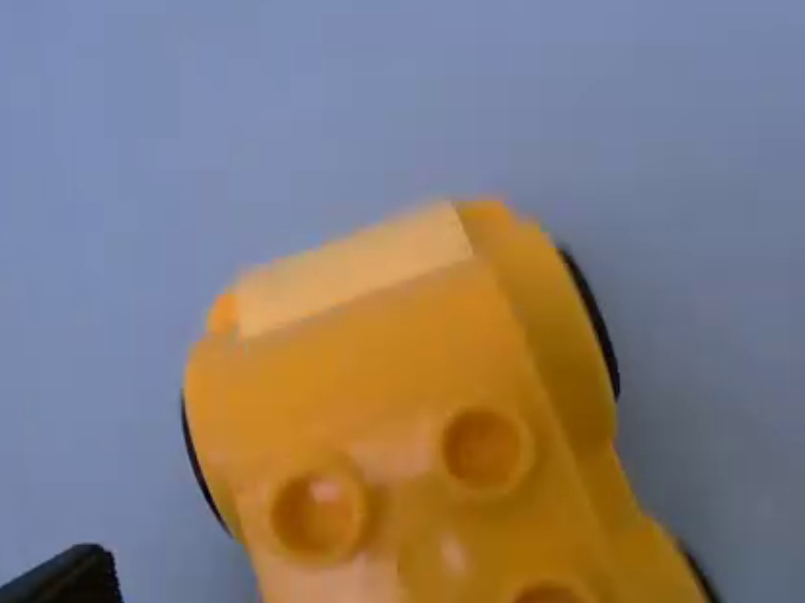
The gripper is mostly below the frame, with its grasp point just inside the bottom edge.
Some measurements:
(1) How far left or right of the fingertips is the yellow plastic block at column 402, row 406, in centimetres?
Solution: Left 0.9 cm
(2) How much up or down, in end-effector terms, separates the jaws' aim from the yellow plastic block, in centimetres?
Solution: Up 2.8 cm
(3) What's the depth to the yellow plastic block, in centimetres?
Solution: 8.1 cm
